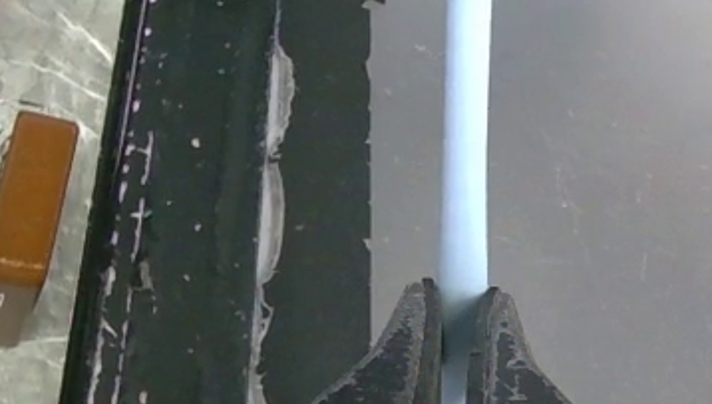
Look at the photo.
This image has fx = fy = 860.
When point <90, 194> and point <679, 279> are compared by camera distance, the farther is point <679, 279>.
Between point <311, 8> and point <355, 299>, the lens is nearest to point <355, 299>.
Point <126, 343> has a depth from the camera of 36 centimeters.
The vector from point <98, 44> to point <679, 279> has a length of 35 centimeters.
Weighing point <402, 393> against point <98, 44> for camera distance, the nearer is point <402, 393>.
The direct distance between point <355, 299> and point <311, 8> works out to 16 centimeters.
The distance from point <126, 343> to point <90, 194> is 7 centimeters.
